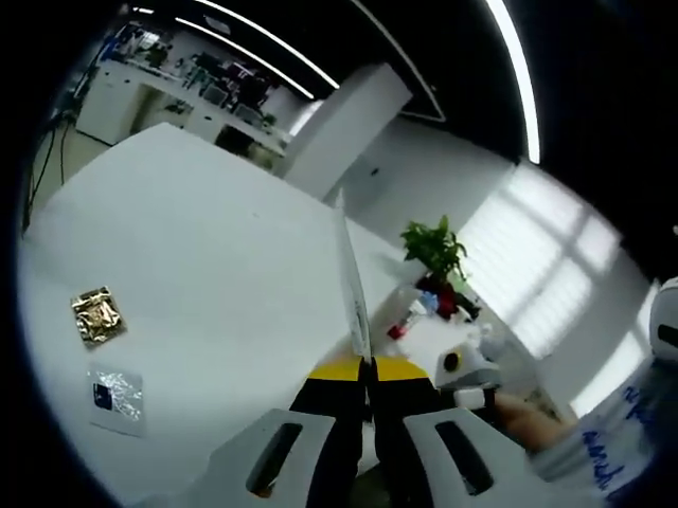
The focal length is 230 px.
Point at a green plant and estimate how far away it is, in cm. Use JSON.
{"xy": [436, 248], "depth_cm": 108.9}
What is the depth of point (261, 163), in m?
2.839
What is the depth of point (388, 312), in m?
0.217
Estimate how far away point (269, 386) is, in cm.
21.6
